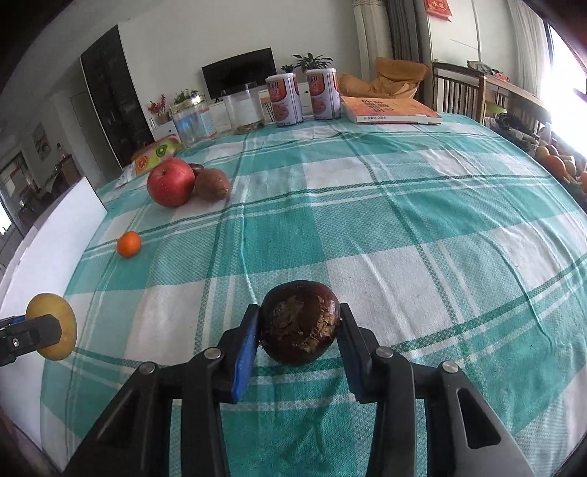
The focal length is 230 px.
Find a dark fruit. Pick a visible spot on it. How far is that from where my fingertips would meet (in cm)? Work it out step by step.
Where the fingertips would meet: at (299, 314), depth: about 12.9 cm
Dark fruit: at (300, 321), depth: about 9.3 cm
Ahead = object depth - fingertip depth = 9.3 - 12.9 = -3.6 cm
Right of the fingertips: about 0.0 cm
Down from the fingertips: about -0.7 cm
Distance = sqrt(ahead^2 + right^2 + down^2) = sqrt((-3.6)^2 + 0.0^2 + (-0.7)^2) = 3.7 cm
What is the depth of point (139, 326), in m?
0.15
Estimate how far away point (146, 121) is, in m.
2.13
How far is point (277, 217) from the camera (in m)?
0.22
